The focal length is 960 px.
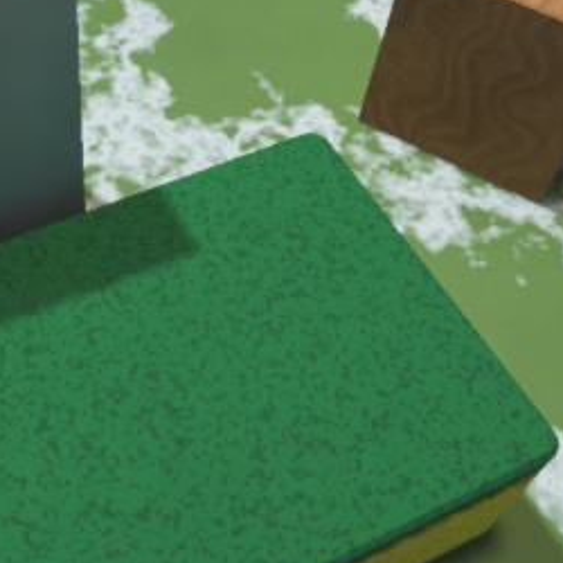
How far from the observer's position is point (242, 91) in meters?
0.239

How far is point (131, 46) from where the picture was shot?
0.243 meters

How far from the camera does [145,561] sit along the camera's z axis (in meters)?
0.132

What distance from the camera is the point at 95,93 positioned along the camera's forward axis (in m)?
0.232

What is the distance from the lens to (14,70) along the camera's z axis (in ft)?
0.462

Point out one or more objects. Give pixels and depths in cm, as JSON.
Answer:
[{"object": "sponge", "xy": [109, 462], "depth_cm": 13.9}, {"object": "block", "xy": [519, 19], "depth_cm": 19.9}]

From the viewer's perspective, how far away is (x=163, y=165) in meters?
0.221

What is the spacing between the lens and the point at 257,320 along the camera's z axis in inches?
6.22
